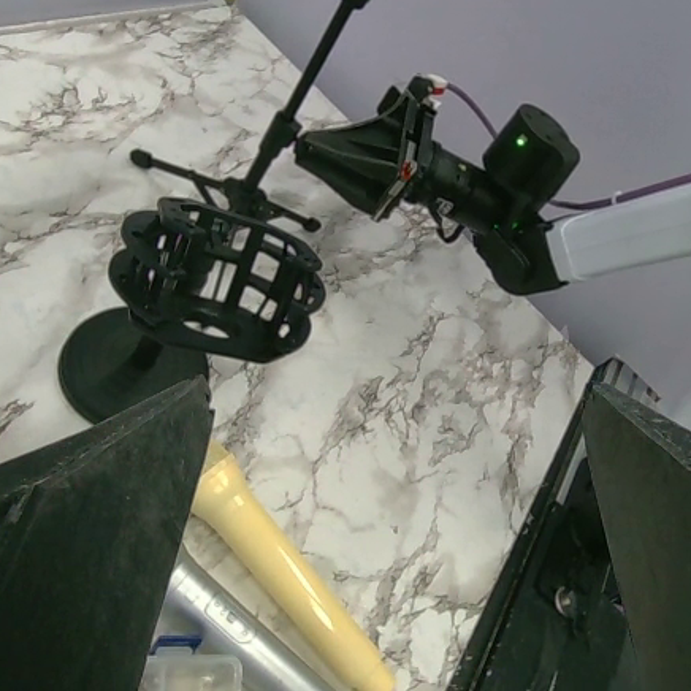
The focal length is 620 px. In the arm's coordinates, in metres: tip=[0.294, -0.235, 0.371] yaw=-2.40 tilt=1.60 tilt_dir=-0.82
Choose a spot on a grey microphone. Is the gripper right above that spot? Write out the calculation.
Grey microphone: pixel (197, 596)
Spot straight below the gripper: (102, 677)
Gap right in the image ~ 0.038 m
Gap up in the image ~ 0.044 m
Image right, in the arm's axes = (cos(yaw), sin(yaw)) = (cos(-2.40), sin(-2.40)) = (-0.737, -0.675)
Image up, in the arm's axes = (-sin(yaw), cos(yaw)) = (0.675, -0.737)
Move = gap right * image right + gap up * image up = 0.038 * (-0.737, -0.675) + 0.044 * (0.675, -0.737) = (0.002, -0.058) m
Goal = tip + move = (0.294, -0.235) + (0.002, -0.058) = (0.296, -0.293) m
Length of the move = sqrt(0.002**2 + (-0.058)**2) = 0.058 m
Lined up (within 0.02 m)? 0.058 >= 0.02, so no
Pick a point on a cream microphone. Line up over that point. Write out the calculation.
Cream microphone: pixel (224, 503)
Spot straight below the gripper: (102, 677)
Gap right in the image ~ 0.041 m
Gap up in the image ~ 0.107 m
Image right, in the arm's axes = (cos(yaw), sin(yaw)) = (cos(-2.40), sin(-2.40)) = (-0.737, -0.675)
Image up, in the arm's axes = (-sin(yaw), cos(yaw)) = (0.675, -0.737)
Move = gap right * image right + gap up * image up = 0.041 * (-0.737, -0.675) + 0.107 * (0.675, -0.737) = (0.042, -0.107) m
Goal = tip + move = (0.294, -0.235) + (0.042, -0.107) = (0.336, -0.342) m
Length of the move = sqrt(0.042**2 + (-0.107)**2) = 0.115 m
Lined up before moving (within 0.02 m)? 0.115 >= 0.02, so no
